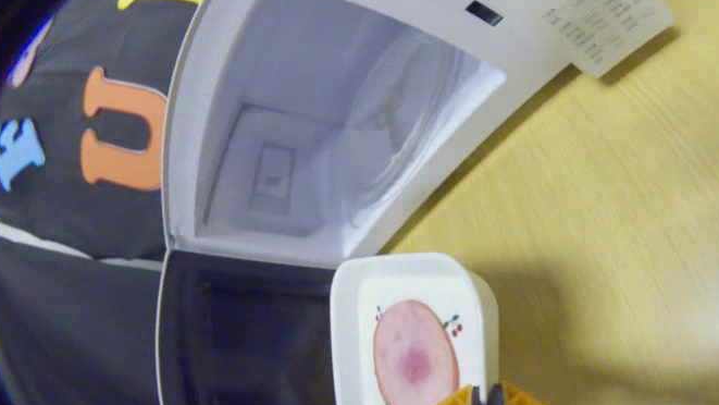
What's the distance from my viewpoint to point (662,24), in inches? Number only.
4.8
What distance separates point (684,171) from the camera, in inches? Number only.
4.7
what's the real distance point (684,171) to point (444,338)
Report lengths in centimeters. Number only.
16.6
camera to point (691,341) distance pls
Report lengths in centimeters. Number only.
9.5
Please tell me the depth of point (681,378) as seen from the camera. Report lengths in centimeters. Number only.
9.2
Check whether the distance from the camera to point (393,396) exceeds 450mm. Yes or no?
no
